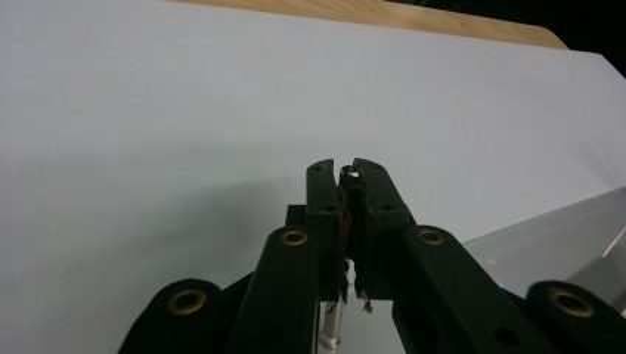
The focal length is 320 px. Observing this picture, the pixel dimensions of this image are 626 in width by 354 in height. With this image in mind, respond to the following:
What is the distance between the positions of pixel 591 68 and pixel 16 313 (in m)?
0.577

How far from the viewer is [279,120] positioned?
17.2cm

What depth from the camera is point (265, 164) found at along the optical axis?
0.507ft

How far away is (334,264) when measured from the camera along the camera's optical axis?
81 millimetres

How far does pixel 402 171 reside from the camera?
0.611ft

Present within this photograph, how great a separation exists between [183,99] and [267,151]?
48mm

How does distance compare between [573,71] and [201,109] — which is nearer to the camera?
[201,109]

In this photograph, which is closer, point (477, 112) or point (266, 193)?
point (266, 193)

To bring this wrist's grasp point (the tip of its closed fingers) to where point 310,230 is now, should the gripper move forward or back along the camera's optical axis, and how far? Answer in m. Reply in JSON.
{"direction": "back", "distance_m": 0.037}

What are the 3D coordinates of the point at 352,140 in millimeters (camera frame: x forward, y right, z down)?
(184, 22, -21)

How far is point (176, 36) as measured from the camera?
17.6 cm

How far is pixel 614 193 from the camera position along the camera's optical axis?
10.52 inches

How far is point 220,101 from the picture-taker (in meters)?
0.165

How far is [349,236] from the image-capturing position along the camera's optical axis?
91mm

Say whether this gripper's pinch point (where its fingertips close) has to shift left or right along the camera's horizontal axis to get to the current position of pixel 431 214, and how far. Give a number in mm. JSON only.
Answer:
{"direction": "right", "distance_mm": 56}

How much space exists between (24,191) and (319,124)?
0.429 feet

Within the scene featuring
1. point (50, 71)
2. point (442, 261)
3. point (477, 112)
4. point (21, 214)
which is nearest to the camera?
point (442, 261)

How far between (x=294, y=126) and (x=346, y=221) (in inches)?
3.94

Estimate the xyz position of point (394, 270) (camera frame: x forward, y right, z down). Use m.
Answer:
(0.080, 0.020, 0.023)

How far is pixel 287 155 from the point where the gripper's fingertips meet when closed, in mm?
57

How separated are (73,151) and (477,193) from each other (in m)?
0.213

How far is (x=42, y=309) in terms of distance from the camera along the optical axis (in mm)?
98

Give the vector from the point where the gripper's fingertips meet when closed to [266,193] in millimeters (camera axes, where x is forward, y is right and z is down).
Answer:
(35, -31, 6)

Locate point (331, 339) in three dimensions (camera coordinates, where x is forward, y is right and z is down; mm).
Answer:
(98, 6, 50)

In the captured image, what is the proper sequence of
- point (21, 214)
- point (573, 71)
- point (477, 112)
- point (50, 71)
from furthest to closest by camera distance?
point (573, 71)
point (477, 112)
point (50, 71)
point (21, 214)

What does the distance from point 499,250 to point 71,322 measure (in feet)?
0.659
